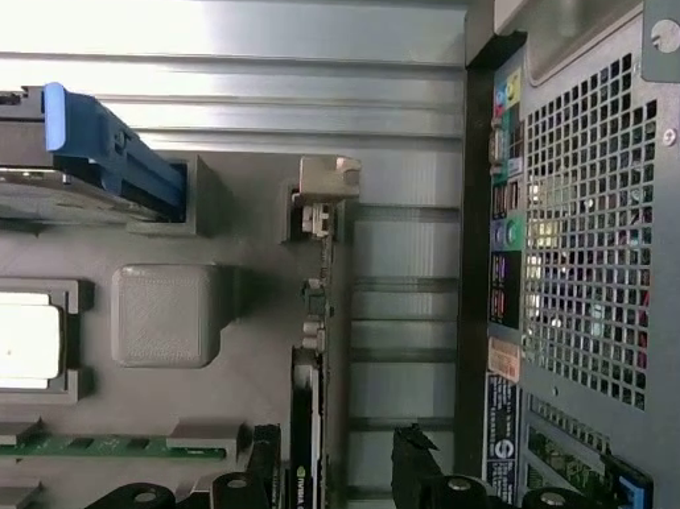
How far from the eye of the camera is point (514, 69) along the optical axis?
25.8cm

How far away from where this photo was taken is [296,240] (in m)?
0.285

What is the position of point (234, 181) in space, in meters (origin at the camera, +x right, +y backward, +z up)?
(-0.058, -0.283, 0.040)

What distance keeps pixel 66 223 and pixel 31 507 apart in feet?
0.502

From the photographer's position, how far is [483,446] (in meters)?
0.279

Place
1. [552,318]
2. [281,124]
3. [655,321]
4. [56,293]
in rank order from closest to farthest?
1. [655,321]
2. [552,318]
3. [56,293]
4. [281,124]

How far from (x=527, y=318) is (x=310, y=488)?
4.74 inches

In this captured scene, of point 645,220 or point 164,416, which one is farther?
point 164,416

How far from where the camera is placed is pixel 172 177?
0.738 ft

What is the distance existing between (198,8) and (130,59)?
47 mm

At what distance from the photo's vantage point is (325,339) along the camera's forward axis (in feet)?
0.676

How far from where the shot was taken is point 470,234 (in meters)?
0.280

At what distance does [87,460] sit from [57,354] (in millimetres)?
56

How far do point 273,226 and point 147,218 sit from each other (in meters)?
0.073

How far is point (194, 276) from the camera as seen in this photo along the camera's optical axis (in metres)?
0.142

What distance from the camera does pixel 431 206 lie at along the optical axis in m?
0.297

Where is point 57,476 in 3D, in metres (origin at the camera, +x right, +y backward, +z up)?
(-0.155, -0.269, -0.122)

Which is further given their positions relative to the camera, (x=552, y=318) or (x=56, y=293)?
(x=56, y=293)

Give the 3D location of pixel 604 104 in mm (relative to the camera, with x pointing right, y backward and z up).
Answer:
(90, -183, 51)

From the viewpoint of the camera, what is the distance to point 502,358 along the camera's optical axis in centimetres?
25.9

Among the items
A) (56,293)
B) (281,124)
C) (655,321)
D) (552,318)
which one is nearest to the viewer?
(655,321)

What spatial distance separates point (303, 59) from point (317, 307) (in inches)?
6.03
